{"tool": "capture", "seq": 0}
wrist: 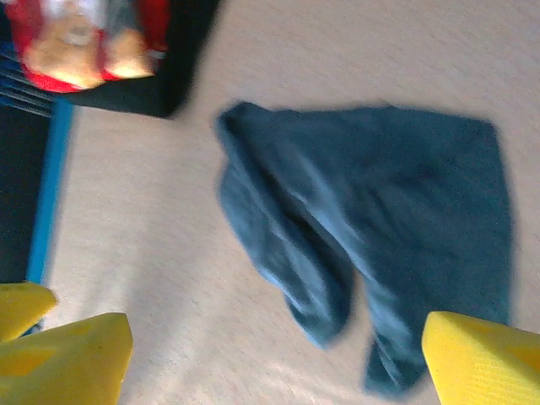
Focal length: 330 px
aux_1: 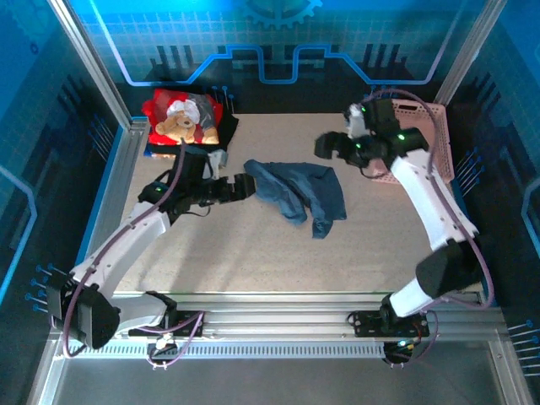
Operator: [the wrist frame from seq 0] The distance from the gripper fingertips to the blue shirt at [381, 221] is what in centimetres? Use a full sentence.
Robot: The gap between the jaw tips and the blue shirt at [381, 221] is about 21.1 cm.
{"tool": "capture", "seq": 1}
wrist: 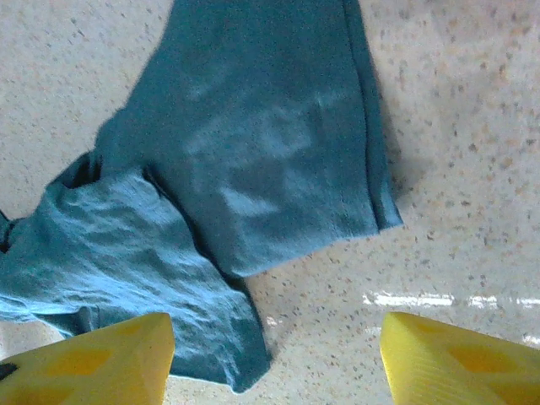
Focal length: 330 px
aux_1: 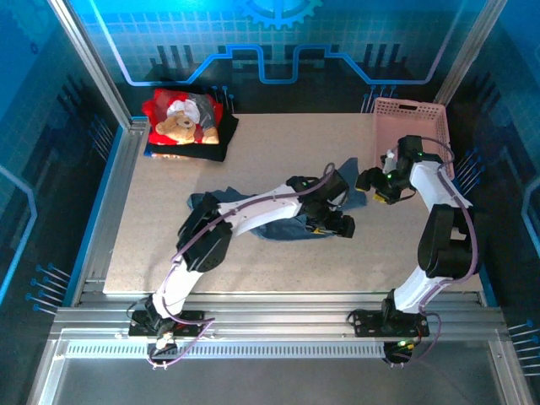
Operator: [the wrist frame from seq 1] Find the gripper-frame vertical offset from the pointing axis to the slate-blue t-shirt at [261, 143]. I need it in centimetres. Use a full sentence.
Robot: To bring the jaws onto the slate-blue t-shirt at [261, 143] vertically in the wrist view, the gripper should travel 2.6 cm up.
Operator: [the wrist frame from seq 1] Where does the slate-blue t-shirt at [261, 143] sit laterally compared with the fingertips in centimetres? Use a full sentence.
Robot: The TCP must translate sideways to align with the slate-blue t-shirt at [261, 143], by 0.7 cm left.
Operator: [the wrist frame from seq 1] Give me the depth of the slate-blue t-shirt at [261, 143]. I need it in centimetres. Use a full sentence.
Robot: The slate-blue t-shirt at [261, 143] sits 16.9 cm from the camera.
